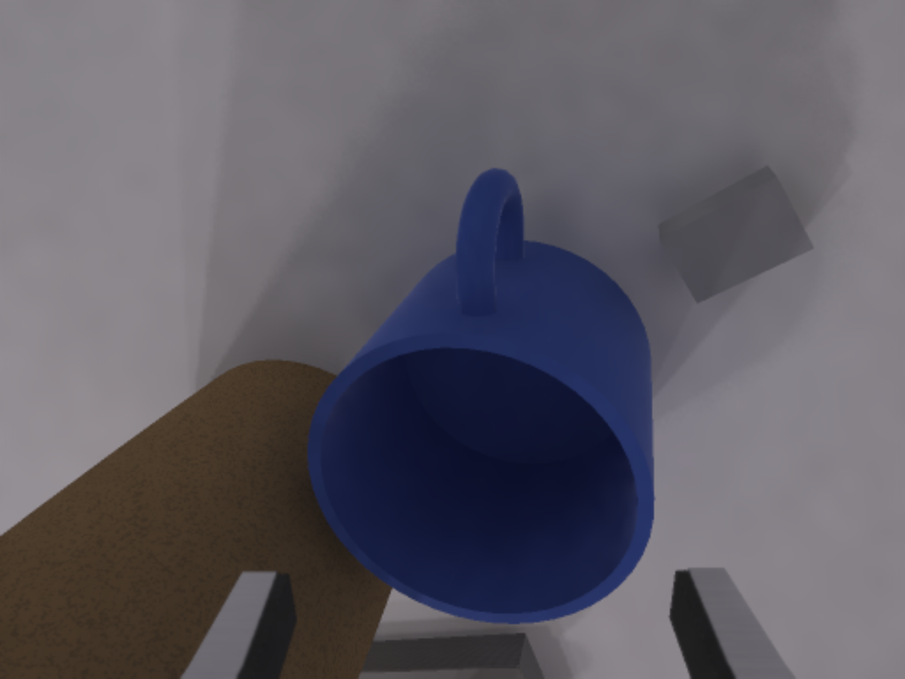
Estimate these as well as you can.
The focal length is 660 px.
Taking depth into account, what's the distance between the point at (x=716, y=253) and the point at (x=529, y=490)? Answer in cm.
11cm
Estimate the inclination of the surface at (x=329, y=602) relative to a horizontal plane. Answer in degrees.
88°
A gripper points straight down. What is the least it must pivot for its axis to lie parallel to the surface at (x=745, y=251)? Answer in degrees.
90°
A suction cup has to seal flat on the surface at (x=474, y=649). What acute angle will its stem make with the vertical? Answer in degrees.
90°
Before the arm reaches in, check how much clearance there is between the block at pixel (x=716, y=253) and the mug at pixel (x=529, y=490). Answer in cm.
2cm
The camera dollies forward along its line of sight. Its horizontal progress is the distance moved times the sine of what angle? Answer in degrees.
30°
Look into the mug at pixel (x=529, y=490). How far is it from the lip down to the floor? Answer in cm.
8cm
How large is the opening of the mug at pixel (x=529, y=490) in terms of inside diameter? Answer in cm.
9cm
